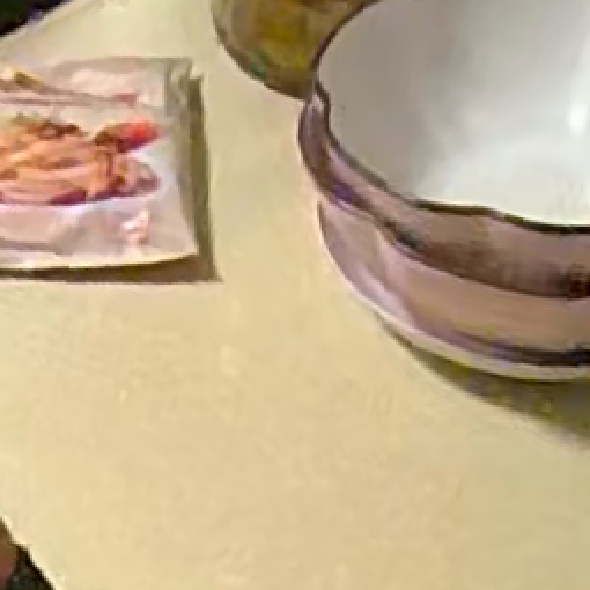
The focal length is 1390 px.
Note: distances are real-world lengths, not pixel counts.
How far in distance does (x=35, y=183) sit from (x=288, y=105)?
0.175 m

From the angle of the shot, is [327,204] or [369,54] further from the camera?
[369,54]

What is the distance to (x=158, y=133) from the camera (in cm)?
74.3

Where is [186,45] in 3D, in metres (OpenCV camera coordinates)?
(-0.066, -0.154, 0.844)

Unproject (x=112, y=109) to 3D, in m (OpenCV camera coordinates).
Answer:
(-0.101, -0.102, 0.758)

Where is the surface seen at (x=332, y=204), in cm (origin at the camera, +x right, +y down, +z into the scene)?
(1.6, -4.0, 61.5)

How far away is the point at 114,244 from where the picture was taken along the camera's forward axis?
0.692 metres

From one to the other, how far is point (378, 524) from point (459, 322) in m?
0.100

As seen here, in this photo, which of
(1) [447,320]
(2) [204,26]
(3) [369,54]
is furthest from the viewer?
(2) [204,26]

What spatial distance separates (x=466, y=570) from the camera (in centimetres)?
62.4

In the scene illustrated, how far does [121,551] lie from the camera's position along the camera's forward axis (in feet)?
2.141

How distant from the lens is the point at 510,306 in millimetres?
616

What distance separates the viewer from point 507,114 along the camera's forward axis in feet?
2.287

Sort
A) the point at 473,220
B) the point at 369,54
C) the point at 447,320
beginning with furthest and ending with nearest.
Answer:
the point at 369,54
the point at 447,320
the point at 473,220

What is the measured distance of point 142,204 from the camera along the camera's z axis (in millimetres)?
704

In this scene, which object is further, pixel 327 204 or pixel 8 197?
pixel 8 197

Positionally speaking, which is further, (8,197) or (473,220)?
(8,197)

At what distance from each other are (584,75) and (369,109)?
10.8 cm

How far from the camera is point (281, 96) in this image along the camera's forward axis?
821 mm

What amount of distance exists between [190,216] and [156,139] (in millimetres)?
49

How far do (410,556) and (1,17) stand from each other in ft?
1.693

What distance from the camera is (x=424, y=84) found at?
70.0cm

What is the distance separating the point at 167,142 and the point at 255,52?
0.408 feet
